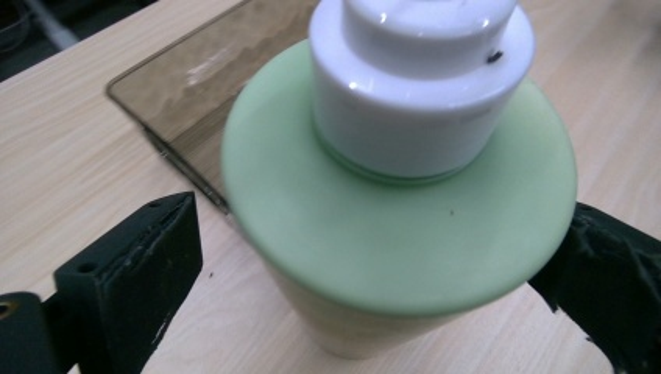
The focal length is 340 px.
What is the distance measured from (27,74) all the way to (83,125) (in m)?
0.112

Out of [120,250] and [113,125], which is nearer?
[120,250]

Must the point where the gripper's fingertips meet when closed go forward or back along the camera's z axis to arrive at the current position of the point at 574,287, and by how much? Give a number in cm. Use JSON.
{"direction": "back", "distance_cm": 3.9}

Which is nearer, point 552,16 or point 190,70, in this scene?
point 190,70

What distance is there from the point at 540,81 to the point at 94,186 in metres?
0.421

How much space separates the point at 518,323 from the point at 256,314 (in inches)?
6.93

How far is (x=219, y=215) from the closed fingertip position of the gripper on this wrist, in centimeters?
18.2

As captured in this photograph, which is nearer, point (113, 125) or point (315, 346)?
point (315, 346)

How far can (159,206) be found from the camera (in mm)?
81

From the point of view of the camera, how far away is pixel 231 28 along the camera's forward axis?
282mm

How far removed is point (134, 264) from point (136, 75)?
228 mm

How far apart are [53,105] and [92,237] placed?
16.4cm

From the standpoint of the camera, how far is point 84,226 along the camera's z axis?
26.5cm

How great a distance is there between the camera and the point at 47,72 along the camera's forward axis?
353mm

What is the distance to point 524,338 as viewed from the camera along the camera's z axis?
0.219 meters

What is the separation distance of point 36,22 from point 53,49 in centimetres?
19.7

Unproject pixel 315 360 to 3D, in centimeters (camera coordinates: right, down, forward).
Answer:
(-1.0, 11.1, 21.6)

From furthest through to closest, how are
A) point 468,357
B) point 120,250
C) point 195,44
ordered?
point 195,44 → point 468,357 → point 120,250

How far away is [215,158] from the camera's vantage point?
29.4cm

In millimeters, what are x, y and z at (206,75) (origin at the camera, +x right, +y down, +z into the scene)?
(-107, -97, 291)

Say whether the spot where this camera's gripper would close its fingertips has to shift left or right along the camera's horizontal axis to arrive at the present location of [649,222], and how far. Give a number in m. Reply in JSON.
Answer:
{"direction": "right", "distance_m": 0.234}

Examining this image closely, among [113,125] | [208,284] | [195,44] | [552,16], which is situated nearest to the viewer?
[208,284]

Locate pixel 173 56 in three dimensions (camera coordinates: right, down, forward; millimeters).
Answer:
(-120, -100, 257)

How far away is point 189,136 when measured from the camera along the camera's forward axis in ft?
1.004

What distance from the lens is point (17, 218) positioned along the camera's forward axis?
0.270 meters

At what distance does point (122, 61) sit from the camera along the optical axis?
359mm

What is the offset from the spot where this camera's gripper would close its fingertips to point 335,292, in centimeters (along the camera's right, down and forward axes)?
(-0.9, 1.1, -5.4)
